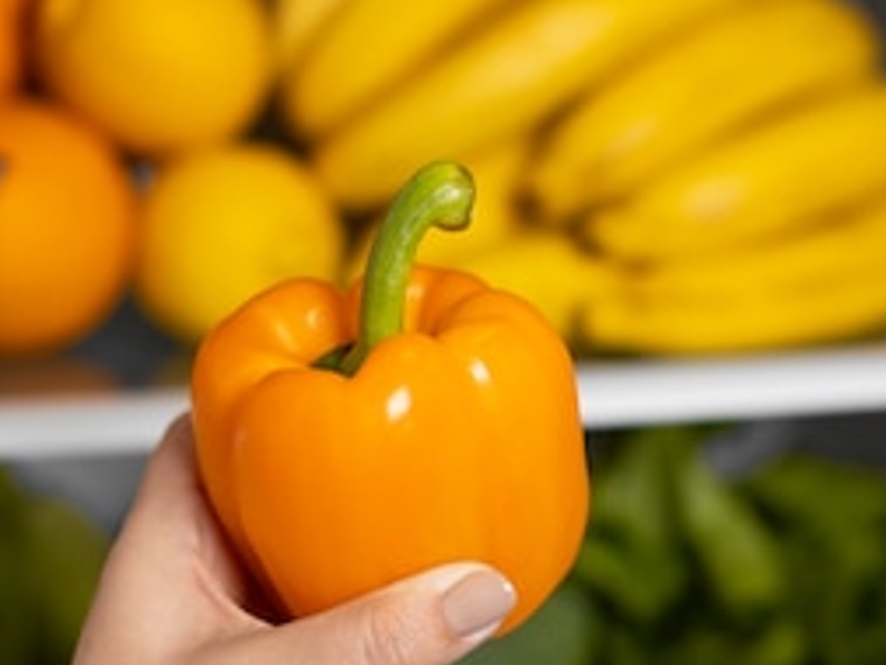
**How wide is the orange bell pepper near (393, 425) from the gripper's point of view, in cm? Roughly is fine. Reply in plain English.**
To grasp the orange bell pepper near (393, 425), the gripper must open about 9cm.

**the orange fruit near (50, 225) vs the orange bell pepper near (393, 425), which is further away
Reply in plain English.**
Between the orange bell pepper near (393, 425) and the orange fruit near (50, 225), the one that lies farther from the camera is the orange fruit.

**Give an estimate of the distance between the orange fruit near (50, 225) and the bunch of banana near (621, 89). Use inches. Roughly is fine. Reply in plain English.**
Measured in 3D, the distance from the orange fruit near (50, 225) to the bunch of banana near (621, 89) is 7in.

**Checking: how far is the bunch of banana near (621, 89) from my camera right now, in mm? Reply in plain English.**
The distance between the lens and the bunch of banana near (621, 89) is 1333mm.

